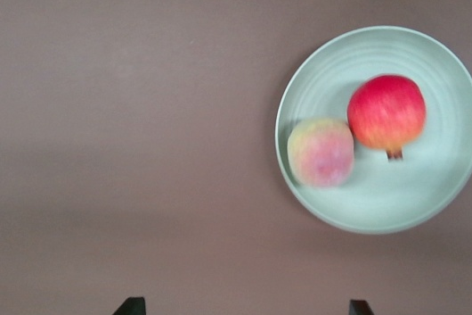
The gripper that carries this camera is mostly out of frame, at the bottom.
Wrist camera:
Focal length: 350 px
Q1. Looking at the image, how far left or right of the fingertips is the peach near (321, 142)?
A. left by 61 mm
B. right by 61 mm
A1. B.

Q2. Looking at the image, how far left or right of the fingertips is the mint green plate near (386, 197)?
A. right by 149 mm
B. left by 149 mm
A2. A.

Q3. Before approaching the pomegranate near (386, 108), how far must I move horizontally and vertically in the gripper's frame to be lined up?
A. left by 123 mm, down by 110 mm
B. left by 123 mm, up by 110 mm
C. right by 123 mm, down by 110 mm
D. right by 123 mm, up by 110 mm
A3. D.

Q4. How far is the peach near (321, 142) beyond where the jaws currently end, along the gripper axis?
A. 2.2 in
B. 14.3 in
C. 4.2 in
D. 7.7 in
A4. D.

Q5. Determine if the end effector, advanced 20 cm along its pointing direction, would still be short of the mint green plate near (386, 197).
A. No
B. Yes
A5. B.

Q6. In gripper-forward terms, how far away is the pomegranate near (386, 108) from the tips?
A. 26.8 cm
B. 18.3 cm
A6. B.

